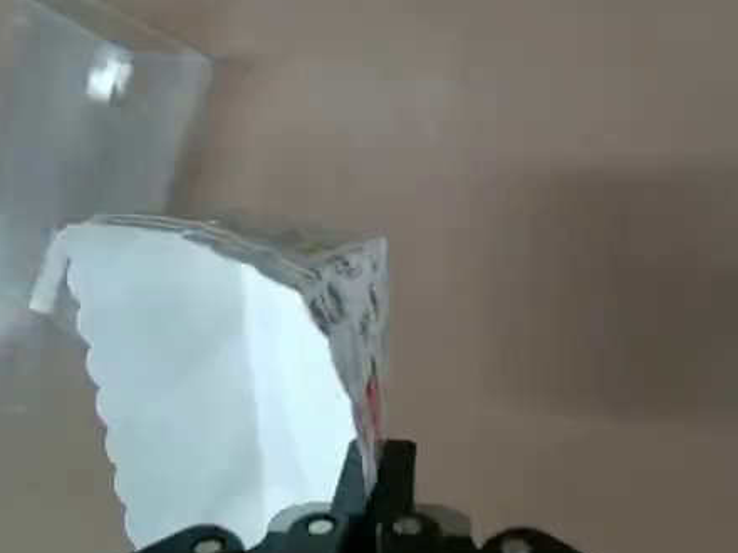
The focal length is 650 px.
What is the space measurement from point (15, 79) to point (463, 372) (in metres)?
0.34

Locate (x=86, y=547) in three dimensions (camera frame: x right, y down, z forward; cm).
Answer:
(-22.2, 21.4, 53.3)

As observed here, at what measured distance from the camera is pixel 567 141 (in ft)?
1.08

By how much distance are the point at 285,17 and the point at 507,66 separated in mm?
130

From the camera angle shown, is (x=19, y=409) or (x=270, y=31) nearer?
(x=270, y=31)

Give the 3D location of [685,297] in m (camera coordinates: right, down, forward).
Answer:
(0.164, 0.011, 0.326)

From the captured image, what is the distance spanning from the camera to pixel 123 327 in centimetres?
15.0

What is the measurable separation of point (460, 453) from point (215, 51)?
0.28 meters

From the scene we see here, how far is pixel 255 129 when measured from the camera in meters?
0.39

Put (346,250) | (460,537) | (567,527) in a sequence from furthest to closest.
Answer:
1. (567,527)
2. (346,250)
3. (460,537)

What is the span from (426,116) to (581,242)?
0.353 ft

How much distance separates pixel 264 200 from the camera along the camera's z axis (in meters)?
0.40

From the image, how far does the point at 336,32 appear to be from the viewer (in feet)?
1.18

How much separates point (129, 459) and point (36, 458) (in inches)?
16.90

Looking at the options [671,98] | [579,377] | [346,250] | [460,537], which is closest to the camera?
[460,537]

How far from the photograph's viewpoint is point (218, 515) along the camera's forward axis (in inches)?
6.43

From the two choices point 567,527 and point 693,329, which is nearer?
point 693,329

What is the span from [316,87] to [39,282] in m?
0.25

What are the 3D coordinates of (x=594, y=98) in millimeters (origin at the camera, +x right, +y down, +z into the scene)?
(114, -91, 320)

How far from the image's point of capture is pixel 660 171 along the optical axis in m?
0.32

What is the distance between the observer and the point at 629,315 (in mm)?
338

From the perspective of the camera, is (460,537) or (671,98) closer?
(460,537)

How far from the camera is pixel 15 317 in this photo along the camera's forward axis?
1.615ft
